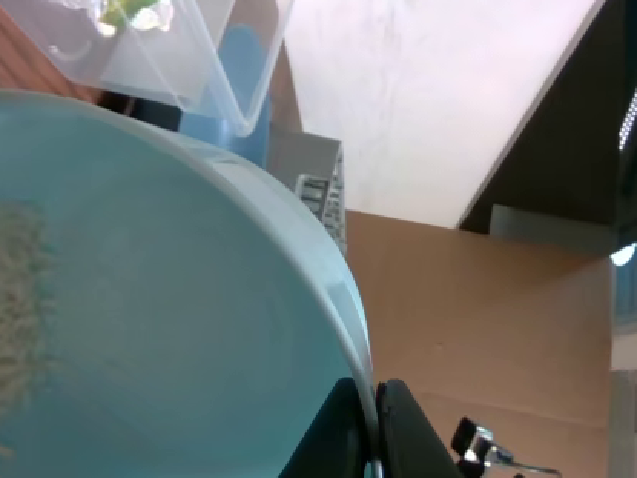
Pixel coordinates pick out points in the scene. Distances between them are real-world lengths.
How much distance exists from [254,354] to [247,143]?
1.221ft

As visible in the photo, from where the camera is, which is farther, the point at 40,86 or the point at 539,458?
the point at 539,458

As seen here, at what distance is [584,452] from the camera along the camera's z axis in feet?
3.652

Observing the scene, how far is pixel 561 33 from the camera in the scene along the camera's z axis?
54.4 cm

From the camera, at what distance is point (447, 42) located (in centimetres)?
60.1

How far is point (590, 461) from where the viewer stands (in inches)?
43.65

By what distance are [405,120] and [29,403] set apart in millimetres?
744

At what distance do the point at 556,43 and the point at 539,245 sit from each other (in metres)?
0.806

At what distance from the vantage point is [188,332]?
0.134 m

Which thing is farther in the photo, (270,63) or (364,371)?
(270,63)

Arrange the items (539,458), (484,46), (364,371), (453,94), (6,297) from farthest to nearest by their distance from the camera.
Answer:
(539,458), (453,94), (484,46), (6,297), (364,371)

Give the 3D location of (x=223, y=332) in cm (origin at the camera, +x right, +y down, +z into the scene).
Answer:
(-2.4, 2.4, 13.0)

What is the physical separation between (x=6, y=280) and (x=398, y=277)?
1.149m

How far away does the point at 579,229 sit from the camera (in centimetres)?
125.3

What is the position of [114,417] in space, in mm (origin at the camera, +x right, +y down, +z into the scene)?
(-54, 48, 140)

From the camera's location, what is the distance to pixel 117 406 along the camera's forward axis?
14.0cm

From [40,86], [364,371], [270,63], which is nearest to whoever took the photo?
[364,371]

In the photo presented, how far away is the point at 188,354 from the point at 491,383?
45.53 inches

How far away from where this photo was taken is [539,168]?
3.021ft

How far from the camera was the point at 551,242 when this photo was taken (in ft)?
4.157

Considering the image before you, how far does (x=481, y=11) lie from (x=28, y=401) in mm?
564

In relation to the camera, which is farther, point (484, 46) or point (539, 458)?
point (539, 458)

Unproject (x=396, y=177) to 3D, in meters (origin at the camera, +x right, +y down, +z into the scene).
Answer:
(0.167, -0.130, 1.039)
